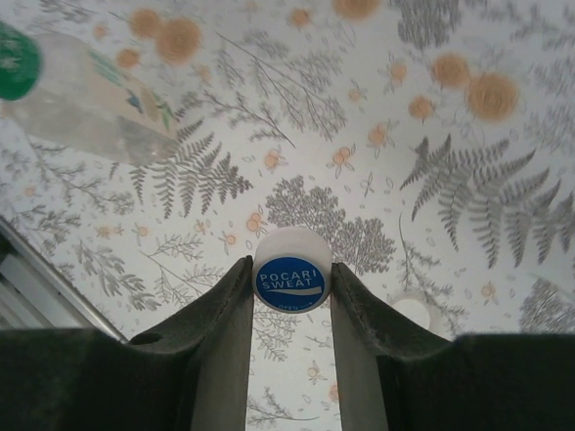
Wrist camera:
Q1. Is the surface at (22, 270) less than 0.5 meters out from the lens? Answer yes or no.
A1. yes

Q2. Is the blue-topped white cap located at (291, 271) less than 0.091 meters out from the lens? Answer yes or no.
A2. no

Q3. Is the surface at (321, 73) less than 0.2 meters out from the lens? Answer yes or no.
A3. no

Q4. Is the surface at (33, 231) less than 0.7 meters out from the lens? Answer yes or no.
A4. yes

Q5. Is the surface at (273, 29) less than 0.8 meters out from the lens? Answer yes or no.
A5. yes

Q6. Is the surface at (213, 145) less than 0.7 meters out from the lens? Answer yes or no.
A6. yes

